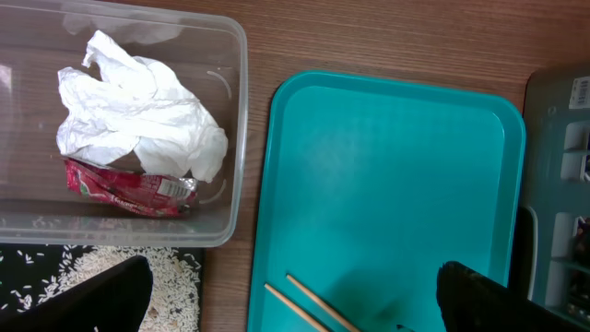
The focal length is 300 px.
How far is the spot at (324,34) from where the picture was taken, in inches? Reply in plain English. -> Approximately 13.5 in.
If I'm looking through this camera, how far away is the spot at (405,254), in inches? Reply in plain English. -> 14.1 in, roughly.
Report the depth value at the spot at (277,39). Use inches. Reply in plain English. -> The spot at (277,39) sits about 13.3 in away.
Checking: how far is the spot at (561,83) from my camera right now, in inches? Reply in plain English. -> Close to 12.8 in.
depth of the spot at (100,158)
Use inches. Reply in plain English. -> It's about 12.0 in away.
